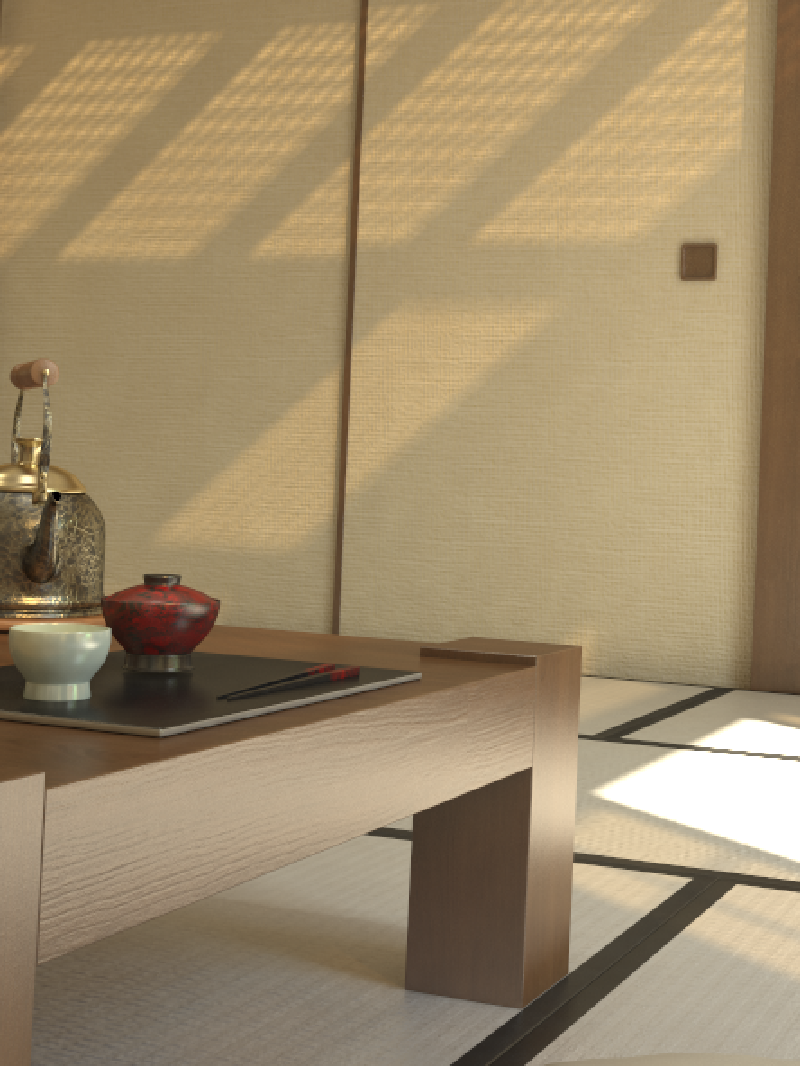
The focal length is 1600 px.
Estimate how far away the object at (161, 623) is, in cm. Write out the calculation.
Edges: (102, 611), (218, 611)
True size ≈ 10.1 cm
Apparent size = 218 − 102 = 116 px
Depth = focal length × true size / apparent size = 1600 × 10.1 / 116 = 139.3 cm
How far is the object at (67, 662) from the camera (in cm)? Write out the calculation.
Edges: (9, 641), (112, 641)
True size ≈ 7.8 cm
Apparent size = 112 − 9 = 103 px
Depth = focal length × true size / apparent size = 1600 × 7.8 / 103 = 121.2 cm
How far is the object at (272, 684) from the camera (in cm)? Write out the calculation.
Edges: (218, 695), (336, 671)
True size ≈ 10.0 cm
Apparent size = √((336 − 218)² + (695 − 671)²) = 120 px
Depth = focal length × true size / apparent size = 1600 × 10.0 / 120 = 133.3 cm
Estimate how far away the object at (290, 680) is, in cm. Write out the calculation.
Edges: (218, 695), (361, 670)
True size ≈ 11.9 cm
Apparent size = √((361 − 218)² + (695 − 670)²) = 145 px
Depth = focal length × true size / apparent size = 1600 × 11.9 / 145 = 131.3 cm
